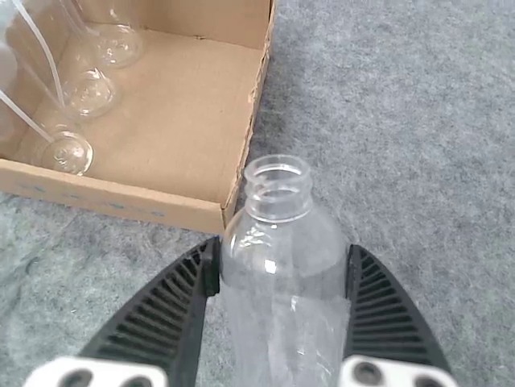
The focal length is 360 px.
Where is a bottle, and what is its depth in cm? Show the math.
Position in the image: (285, 247)
Endpoints: (221, 270), (344, 270)
Span in pixels = 344 − 221 = 123 px
Physical span ≈ 4.4 cm
Depth = focal length × physical span / span in pixels = 360 × 4.4 / 123 = 12.9 cm
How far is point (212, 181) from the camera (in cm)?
26.2
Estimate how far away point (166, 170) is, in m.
0.264
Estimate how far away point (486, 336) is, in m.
0.224
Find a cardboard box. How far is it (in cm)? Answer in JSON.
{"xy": [170, 145], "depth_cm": 27.2}
